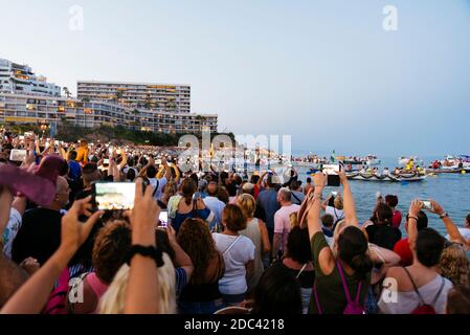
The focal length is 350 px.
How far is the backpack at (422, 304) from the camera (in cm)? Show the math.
Endpoints: (403, 267), (435, 313)
True span ≈ 36.8 cm
Span in pixels = sqrt((435 - 403)^2 + (313 - 267)^2) = 56 px
Distance = focal length * true span / span in pixels = 350 * 36.8 / 56 = 230.0 cm
